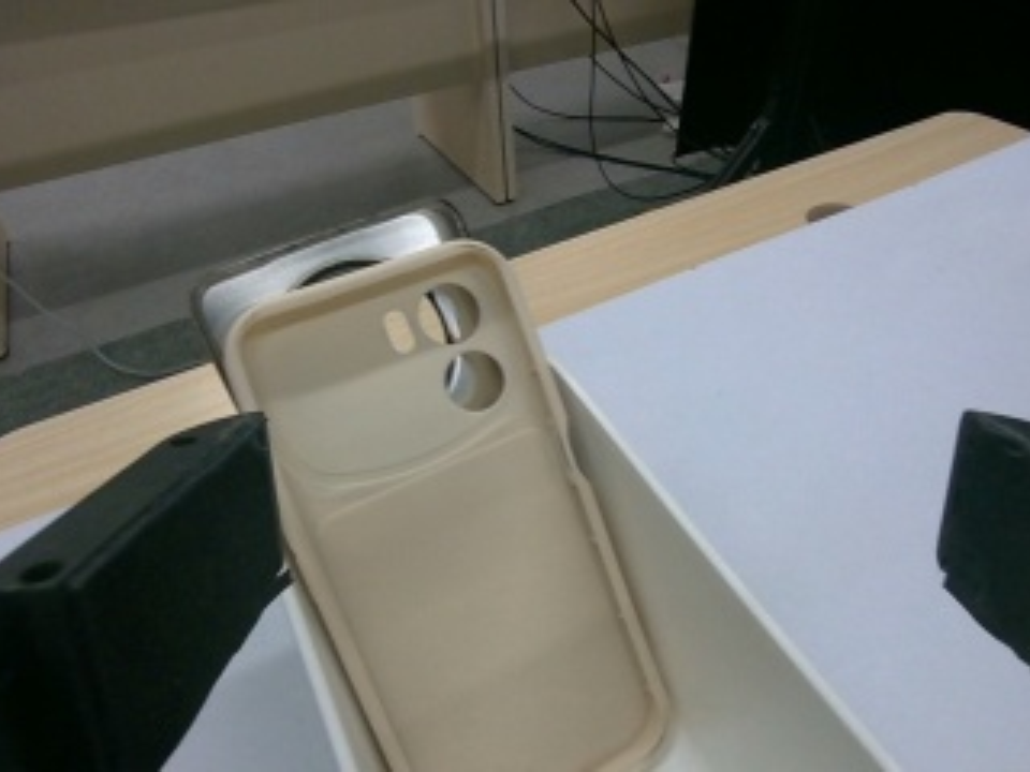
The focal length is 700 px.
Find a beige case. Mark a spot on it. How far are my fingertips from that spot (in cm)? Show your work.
Where the fingertips would meet: pixel (612, 432), depth: about 11.4 cm
Beige case: pixel (452, 554), depth: about 20.1 cm
Ahead = object depth - fingertip depth = 20.1 - 11.4 = 8.7 cm
Right of the fingertips: about -3.9 cm
Down from the fingertips: about 4.1 cm
Distance = sqrt(ahead^2 + right^2 + down^2) = sqrt(8.7^2 + (-3.9)^2 + 4.1^2) = 10.4 cm
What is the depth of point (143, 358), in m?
1.445
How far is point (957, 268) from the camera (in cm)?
41.9
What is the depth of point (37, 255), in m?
1.754
